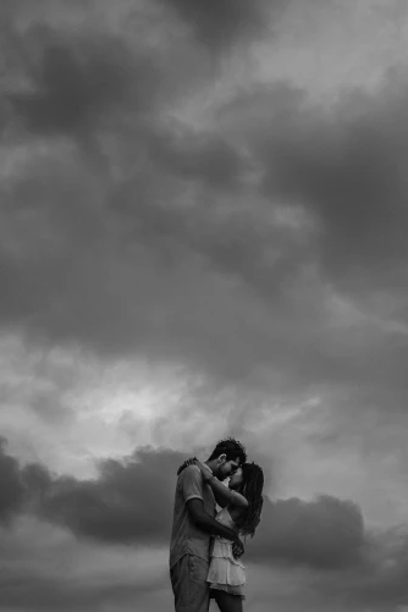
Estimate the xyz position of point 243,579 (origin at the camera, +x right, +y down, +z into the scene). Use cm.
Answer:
(41, 286, 716)

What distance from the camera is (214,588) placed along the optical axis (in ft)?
22.9

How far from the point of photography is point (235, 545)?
723 centimetres

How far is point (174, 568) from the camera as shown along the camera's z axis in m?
7.13

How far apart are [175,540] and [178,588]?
0.46 m

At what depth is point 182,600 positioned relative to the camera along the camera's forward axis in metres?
6.88

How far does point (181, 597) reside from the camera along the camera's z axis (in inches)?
272

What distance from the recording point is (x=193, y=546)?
7.04 meters

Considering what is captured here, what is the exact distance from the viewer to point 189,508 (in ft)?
23.1

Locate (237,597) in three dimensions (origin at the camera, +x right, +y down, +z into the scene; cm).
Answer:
(34, 301, 708)

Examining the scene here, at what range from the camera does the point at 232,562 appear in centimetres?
711

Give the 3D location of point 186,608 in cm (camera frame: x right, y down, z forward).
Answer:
(-17, 300, 683)

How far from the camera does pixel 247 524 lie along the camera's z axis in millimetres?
7369
